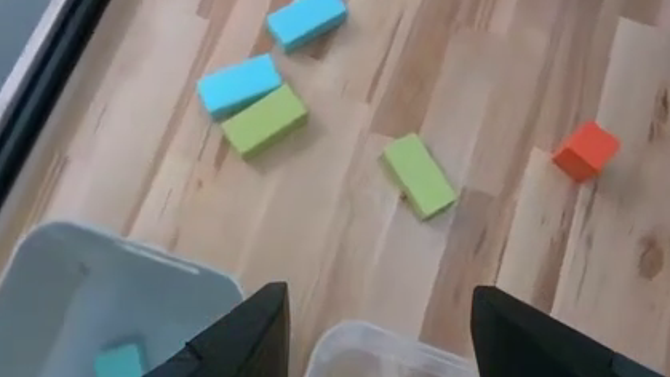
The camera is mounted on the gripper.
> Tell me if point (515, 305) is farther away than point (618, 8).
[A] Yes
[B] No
B
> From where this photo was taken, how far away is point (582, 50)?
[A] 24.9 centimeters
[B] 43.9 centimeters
B
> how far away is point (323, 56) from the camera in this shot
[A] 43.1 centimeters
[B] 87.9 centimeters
A
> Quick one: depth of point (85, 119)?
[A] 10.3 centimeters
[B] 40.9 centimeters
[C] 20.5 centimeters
B
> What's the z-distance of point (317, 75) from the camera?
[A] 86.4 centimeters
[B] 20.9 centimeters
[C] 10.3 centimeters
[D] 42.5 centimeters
D
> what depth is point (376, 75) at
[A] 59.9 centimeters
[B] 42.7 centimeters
B
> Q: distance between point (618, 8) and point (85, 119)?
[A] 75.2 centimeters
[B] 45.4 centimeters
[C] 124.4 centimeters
B
